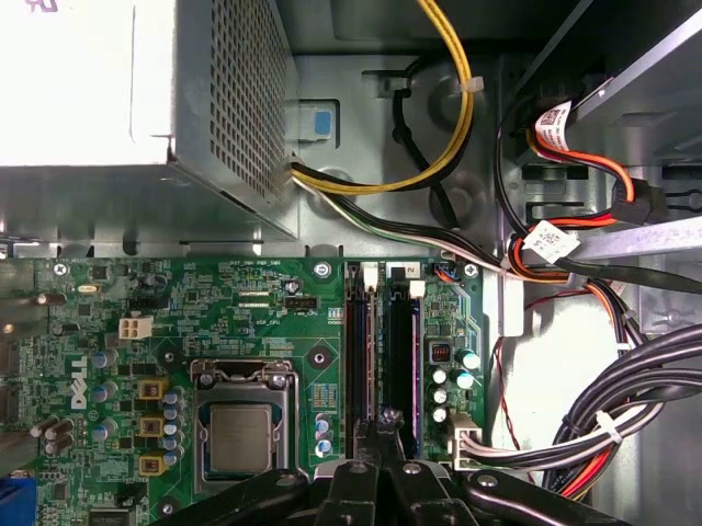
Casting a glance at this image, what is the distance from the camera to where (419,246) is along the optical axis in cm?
21.4

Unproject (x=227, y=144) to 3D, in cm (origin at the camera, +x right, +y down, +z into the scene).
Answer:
(-3.0, -3.1, 10.8)

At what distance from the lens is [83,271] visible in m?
0.219

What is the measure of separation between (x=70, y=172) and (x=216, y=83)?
1.48 inches

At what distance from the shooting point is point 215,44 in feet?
0.319

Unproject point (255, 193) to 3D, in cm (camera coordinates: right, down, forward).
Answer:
(-2.9, -2.3, 13.4)

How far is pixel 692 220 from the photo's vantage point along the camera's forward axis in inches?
3.73

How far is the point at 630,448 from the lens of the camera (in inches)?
8.78

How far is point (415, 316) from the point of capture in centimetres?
19.4

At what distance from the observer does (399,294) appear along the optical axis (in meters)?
0.199

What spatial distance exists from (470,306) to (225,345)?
0.122 m

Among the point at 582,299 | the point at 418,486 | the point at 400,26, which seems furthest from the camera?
the point at 582,299

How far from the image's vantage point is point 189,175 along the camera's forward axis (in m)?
0.084

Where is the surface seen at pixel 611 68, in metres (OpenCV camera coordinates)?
(0.082, -0.063, 0.135)

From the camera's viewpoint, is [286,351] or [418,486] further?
[286,351]

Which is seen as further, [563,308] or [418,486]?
[563,308]

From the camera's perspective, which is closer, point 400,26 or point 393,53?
point 400,26

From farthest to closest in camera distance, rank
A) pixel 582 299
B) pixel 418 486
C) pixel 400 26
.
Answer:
pixel 582 299 > pixel 400 26 > pixel 418 486

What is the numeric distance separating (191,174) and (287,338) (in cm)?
14.1

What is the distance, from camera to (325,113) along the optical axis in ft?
0.750

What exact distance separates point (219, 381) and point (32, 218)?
0.356 feet

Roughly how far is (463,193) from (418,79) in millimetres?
65

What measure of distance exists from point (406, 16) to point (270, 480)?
0.637 feet
